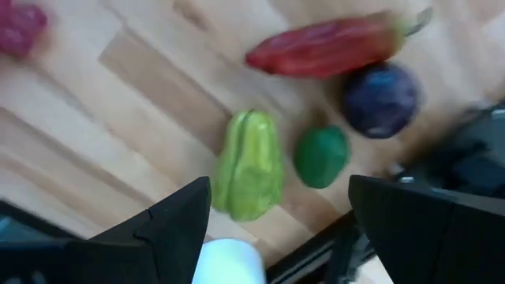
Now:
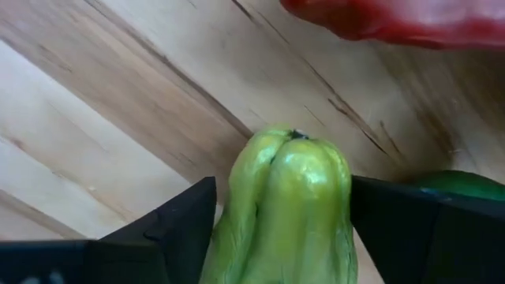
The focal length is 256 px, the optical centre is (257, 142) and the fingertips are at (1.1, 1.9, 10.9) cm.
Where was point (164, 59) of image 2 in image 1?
[194, 82]
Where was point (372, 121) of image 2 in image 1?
[285, 106]
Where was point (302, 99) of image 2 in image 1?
[255, 97]
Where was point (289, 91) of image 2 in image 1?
[249, 93]
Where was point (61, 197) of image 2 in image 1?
[128, 162]
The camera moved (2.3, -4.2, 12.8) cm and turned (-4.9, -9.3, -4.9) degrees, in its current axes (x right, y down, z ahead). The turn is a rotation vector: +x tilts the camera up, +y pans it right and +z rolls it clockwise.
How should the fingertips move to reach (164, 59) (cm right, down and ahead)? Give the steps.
Match in image 1: (194, 82)
Lens distortion: small
Without the rotation = (194, 82) rotated by (4.9, 9.3, 4.9) degrees = (242, 57)
Shift in x = 242 − 164 = 78 px
Pixels from centre = 242 − 257 = -15 px
Depth = (focal length × move right − pixels from centre × move ahead) / shift = (256 × 2.3 − (-15) × 12.8) / 78 = (588.8 − (-192)) / 78 = 780.8 / 78 = 10.0 cm
Right of the camera = (x − centre x) × depth / focal length = (164 − 257) × 10.0 / 256 = -3.6 cm
Down from the camera = (y − centre y) × depth / focal length = (59 − 142) × 10.0 / 256 = -3.2 cm
Offset = (right, down, depth) − fingertips = (-3.6, -3.2, 10.0) − (1.1, 1.9, 10.9) = (-4.7, -5.1, -0.9) cm
If I closed now, would that point be between the fingertips? no
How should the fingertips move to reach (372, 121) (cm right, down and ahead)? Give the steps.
Match in image 1: (285, 106)
Lens distortion: small
Without the rotation = (285, 106) rotated by (4.9, 9.3, 4.9) degrees = (333, 86)
Shift in x = 333 − 372 = -39 px
Pixels from centre = 333 − 257 = 76 px
Depth = (focal length × move right − pixels from centre × move ahead) / shift = (256 × 2.3 − 76 × 12.8) / (-39) = (588.8 − 972.8) / (-39) = -384 / (-39) = 9.8 cm
Right of the camera = (x − centre x) × depth / focal length = (372 − 257) × 9.8 / 256 = 4.4 cm
Down from the camera = (y − centre y) × depth / focal length = (121 − 142) × 9.8 / 256 = -0.8 cm
Offset = (right, down, depth) − fingertips = (4.4, -0.8, 9.8) − (1.1, 1.9, 10.9) = (3.3, -2.7, -1.1) cm
If I closed now, would that point be between the fingertips? no
